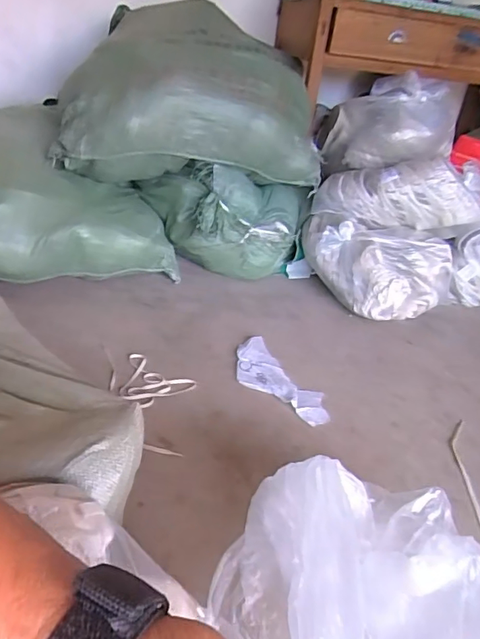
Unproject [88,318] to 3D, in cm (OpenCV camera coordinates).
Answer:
(-38.2, -0.2, 123.5)

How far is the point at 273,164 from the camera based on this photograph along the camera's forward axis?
1.433 m

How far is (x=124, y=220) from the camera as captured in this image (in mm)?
1346

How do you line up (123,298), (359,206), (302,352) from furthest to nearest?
(359,206) > (123,298) > (302,352)

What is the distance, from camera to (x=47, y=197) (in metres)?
1.275

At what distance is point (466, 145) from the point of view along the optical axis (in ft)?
6.568

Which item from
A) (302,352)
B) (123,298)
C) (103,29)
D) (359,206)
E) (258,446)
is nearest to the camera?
(258,446)

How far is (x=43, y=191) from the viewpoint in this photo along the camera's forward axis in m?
1.293

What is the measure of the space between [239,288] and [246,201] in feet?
0.843

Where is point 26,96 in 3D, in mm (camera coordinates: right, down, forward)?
(-890, -928, 2038)

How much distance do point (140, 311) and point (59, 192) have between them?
0.392m

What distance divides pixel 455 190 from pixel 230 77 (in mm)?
701

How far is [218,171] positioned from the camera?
4.613ft

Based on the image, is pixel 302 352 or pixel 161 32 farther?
pixel 161 32

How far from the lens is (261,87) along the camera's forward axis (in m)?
1.351

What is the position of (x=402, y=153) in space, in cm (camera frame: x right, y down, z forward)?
(50.3, -51.4, 151.8)

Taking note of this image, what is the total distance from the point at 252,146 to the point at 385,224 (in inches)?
18.57

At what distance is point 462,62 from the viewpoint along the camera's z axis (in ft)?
5.594

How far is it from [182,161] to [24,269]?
1.737 feet

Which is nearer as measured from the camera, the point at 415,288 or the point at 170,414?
the point at 170,414

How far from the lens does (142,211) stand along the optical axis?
57.01 inches

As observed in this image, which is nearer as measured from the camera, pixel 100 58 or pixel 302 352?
pixel 302 352

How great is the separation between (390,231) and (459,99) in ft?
3.222
